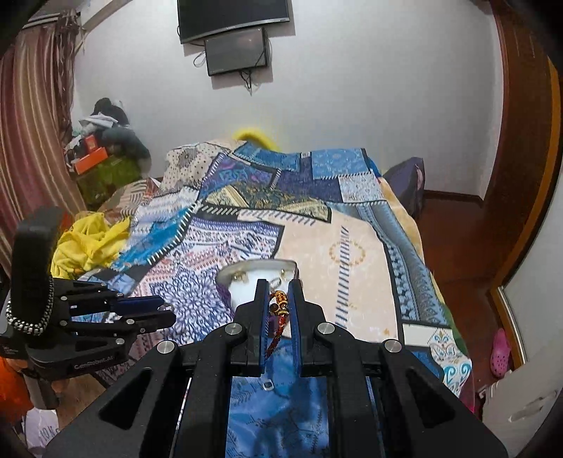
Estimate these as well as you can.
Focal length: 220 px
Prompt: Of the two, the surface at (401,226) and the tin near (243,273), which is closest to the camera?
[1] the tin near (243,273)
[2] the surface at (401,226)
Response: [1]

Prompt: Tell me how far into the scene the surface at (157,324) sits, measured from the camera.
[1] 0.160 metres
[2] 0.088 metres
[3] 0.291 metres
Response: [1]

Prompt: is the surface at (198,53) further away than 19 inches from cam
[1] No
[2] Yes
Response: [2]

